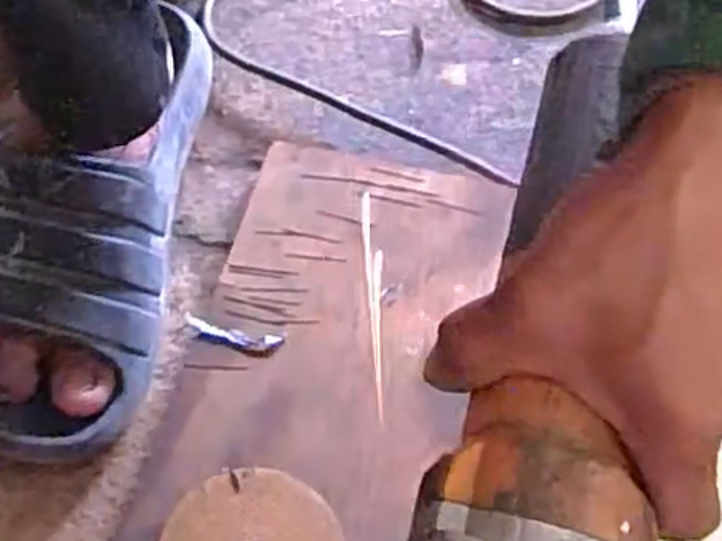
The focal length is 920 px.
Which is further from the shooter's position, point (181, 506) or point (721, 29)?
point (181, 506)

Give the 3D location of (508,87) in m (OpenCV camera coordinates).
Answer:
(0.088, -0.111, 0.561)

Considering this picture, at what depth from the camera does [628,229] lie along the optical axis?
0.895ft

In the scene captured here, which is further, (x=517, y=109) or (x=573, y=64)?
(x=517, y=109)

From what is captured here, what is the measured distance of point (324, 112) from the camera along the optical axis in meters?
0.546

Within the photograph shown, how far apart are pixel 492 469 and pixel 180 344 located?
0.225 m

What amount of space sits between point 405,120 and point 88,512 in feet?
0.921

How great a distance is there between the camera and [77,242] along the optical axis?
42.4 centimetres

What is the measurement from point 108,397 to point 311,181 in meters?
0.161

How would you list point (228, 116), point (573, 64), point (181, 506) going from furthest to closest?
point (228, 116) → point (181, 506) → point (573, 64)

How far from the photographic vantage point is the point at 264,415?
43.2cm

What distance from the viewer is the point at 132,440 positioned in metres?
0.436

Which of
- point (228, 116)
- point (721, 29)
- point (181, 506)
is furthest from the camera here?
point (228, 116)

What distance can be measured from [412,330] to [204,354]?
0.102 meters

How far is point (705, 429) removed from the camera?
0.280 metres

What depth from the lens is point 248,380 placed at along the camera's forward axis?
0.441 m

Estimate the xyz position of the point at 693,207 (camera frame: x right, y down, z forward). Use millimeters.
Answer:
(95, -18, 270)

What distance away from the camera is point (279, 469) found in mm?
417

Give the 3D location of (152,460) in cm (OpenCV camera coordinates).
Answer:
(-9.7, 8.8, 42.7)

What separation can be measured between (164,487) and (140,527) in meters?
0.020

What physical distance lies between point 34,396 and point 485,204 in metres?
0.245

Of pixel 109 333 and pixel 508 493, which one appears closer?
pixel 508 493

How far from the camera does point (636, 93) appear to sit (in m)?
0.287
